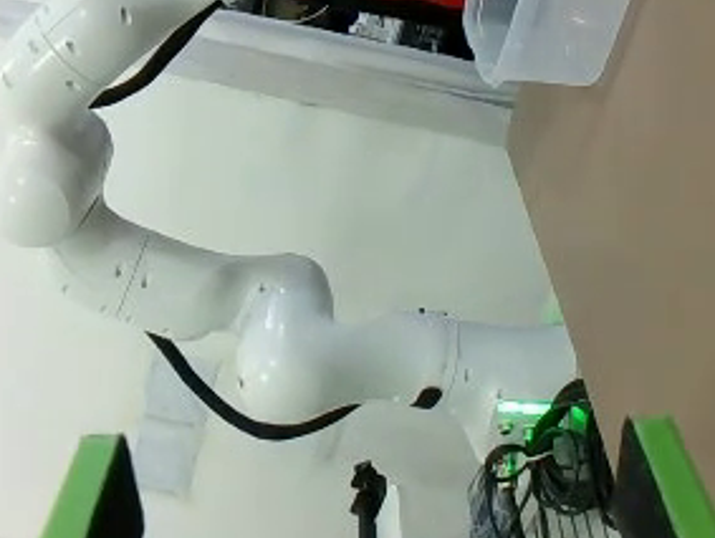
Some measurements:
Please report the distance between the lens and pixel [493, 471]. I need it in millimeters.

1065 mm.

From where this photo was taken, how far away is pixel [97, 36]? I need it in millimeters.

That's 757 mm.

Give me the range from the camera to pixel [622, 385]. I need it in millimeters.

656 mm from the camera.

How far off is pixel [3, 390] from pixel [648, 311]? I need it in millimeters.

2364 mm

Is pixel [3, 390] or pixel [170, 223] the nearer one?

Should be pixel [170, 223].

What is the distance between the camera and pixel [648, 311]? I need it in millimeters.

It's 635 mm away.

Tell me how far into the scene pixel [195, 183] sits, measured from the camera. I need it in millimeters.

Roughly 2115 mm from the viewpoint.

